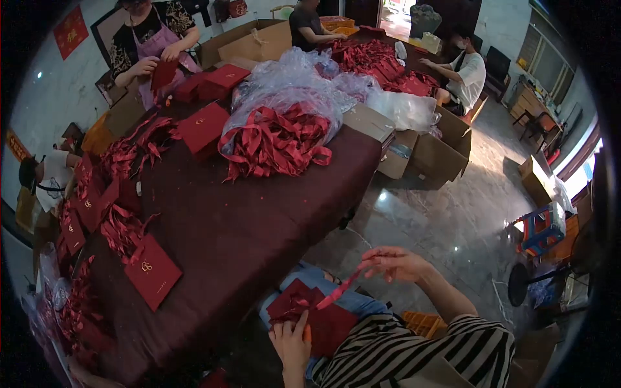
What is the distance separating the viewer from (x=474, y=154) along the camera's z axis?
1445 mm

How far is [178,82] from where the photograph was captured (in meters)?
0.720

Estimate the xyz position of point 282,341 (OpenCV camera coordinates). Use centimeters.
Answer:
(-4.9, 32.0, 35.3)

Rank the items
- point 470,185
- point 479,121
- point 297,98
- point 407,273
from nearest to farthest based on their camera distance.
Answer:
point 407,273, point 297,98, point 470,185, point 479,121

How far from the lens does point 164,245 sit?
0.386 metres

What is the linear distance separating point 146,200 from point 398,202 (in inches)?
54.82

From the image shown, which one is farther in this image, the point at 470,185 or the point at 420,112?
the point at 470,185

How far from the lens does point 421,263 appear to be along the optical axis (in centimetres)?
34.6

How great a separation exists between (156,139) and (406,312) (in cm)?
150.3

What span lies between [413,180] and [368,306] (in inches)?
44.27

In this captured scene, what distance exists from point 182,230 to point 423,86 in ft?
4.649

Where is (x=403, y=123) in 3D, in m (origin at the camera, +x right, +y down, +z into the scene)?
(0.472, -0.356, 0.818)

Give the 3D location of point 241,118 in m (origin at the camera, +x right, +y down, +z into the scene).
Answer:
(-0.159, -0.199, 0.453)

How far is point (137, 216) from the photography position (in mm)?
403

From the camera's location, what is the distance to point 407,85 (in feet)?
2.908

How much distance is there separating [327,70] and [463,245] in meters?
1.514

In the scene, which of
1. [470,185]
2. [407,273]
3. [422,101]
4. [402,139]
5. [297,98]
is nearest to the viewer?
[407,273]

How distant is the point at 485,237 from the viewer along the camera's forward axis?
1.092m

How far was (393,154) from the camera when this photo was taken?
0.807 m

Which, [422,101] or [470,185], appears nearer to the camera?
[422,101]

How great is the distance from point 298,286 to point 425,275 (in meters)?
0.352

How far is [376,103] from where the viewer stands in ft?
2.734
